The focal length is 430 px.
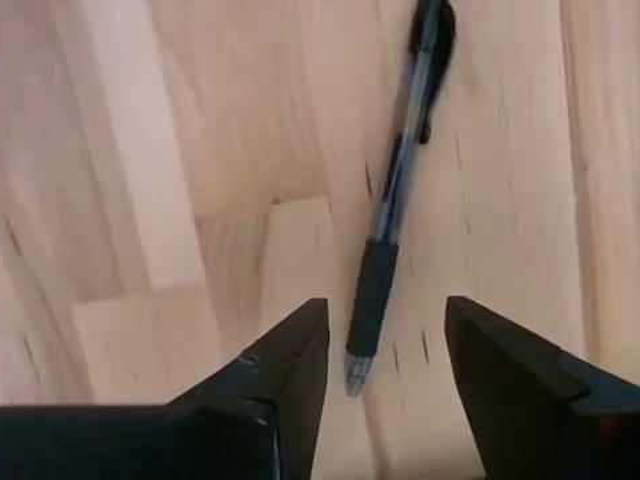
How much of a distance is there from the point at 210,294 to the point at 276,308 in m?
0.022

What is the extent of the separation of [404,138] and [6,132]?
0.122m

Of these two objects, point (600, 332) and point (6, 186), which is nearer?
point (6, 186)

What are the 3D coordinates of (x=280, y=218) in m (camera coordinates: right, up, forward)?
(-0.013, 0.007, 0.143)

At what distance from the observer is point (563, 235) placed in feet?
0.495

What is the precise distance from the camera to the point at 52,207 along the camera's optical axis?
0.138 m

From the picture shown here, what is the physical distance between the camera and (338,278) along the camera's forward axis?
5.80 inches

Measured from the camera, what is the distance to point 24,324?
143 mm

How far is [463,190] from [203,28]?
0.320ft

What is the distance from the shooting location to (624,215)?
15.1 centimetres

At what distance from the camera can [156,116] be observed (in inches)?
5.36

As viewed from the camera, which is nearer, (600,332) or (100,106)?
(100,106)

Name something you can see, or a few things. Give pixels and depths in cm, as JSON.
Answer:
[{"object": "slim black pen", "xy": [394, 200], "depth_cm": 14.3}]

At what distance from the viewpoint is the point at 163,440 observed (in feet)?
0.120

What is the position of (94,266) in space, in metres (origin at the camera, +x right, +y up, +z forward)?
(-0.072, -0.008, 0.142)

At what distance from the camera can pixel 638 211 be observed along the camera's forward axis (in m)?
0.151

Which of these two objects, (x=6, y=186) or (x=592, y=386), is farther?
(x=6, y=186)
